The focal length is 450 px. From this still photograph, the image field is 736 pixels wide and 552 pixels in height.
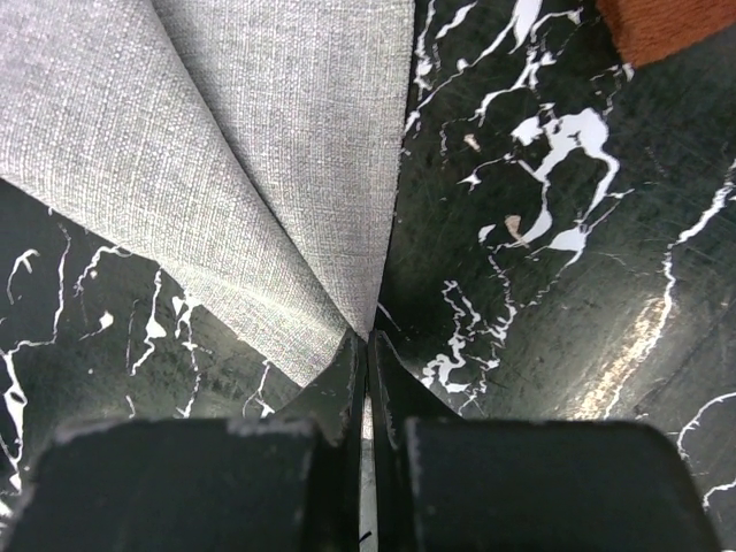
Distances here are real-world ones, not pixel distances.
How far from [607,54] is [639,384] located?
97 millimetres

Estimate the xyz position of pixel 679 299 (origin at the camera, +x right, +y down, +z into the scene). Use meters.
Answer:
(0.090, 0.005, 0.131)

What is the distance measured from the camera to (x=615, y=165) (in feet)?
0.406

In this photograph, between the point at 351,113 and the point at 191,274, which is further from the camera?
the point at 191,274

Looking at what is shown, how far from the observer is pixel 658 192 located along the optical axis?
0.124 metres

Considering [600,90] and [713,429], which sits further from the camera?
[713,429]

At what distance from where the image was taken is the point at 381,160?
0.440ft

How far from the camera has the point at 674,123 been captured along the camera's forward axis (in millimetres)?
118

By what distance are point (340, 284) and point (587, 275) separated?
74mm

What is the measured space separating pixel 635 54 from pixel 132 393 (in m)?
0.204

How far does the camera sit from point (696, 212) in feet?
0.404

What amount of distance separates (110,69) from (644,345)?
0.580 ft

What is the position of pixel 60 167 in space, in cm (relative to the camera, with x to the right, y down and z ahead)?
(-9.3, -3.4, 13.3)

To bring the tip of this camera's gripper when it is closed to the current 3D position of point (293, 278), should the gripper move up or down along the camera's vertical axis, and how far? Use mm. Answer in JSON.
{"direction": "up", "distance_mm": 20}

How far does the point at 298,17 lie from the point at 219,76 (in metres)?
0.029

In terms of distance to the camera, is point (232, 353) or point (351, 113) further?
point (232, 353)

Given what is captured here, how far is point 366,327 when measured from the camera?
0.144 metres

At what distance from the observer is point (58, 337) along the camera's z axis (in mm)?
179

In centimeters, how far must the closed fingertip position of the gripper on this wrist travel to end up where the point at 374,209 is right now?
4.3

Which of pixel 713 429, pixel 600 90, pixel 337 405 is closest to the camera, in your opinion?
pixel 337 405

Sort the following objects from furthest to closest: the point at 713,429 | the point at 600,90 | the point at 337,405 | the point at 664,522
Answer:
1. the point at 713,429
2. the point at 600,90
3. the point at 337,405
4. the point at 664,522

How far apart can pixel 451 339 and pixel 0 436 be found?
8.18 inches

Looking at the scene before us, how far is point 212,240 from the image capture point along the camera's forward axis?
139 mm

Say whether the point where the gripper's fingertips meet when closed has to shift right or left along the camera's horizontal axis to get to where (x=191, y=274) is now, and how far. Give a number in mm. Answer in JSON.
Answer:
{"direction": "left", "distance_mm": 59}

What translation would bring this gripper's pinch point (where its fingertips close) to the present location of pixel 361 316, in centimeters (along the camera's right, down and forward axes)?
(-0.2, -0.8, -0.6)

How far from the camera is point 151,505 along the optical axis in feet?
0.099

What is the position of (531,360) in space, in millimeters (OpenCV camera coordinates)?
(51, 26, 144)
